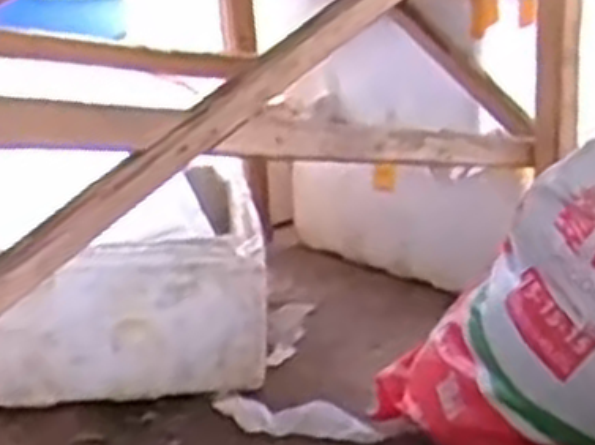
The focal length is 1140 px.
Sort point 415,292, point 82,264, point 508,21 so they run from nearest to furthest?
point 82,264 < point 508,21 < point 415,292

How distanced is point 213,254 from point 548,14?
611mm

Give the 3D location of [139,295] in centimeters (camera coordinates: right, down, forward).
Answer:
(-23.5, 10.8, 172.0)

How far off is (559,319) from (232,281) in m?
0.533

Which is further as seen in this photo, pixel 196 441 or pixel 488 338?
pixel 196 441

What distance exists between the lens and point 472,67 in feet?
6.098

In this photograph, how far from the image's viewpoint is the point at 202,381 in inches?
71.03

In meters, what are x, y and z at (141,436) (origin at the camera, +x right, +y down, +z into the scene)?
(-0.228, 0.311, 1.706)

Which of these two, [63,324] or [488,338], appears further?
[63,324]

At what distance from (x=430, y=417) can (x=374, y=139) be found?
385mm

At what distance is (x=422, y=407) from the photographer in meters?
1.585

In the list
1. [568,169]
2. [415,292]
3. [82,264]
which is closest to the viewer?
[568,169]

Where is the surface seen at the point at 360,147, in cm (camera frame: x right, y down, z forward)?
(8.4, -10.0, 151.5)

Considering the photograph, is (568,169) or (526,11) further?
(526,11)

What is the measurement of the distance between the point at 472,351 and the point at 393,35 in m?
0.691

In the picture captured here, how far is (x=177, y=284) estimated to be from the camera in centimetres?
171.7

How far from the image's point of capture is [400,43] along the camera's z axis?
6.519ft

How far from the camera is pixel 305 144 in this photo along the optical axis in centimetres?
144.0

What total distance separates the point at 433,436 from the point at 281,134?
473 millimetres

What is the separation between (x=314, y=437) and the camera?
1.696 meters

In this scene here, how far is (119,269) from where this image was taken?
168.9 centimetres

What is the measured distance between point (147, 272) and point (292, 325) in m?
0.369

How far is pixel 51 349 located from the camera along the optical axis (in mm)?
1725
